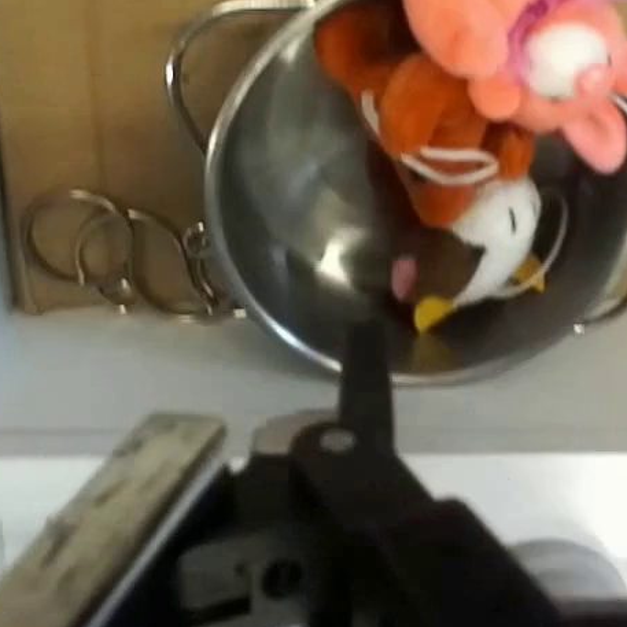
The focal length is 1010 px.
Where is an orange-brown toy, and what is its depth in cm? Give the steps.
Location: (456, 150)
Endpoints: (356, 1), (479, 182)
Apparent size = sqrt((479 - 356)^2 + (182 - 1)^2) = 219 px
Physical size: about 5.8 cm
Distance from the camera = focal length * physical size / apparent size = 1010 * 5.8 / 219 = 26.7 cm
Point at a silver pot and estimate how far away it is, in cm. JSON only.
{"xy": [297, 221], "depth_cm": 29.2}
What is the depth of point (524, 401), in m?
0.29
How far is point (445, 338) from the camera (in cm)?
30.0
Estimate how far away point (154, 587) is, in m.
0.10
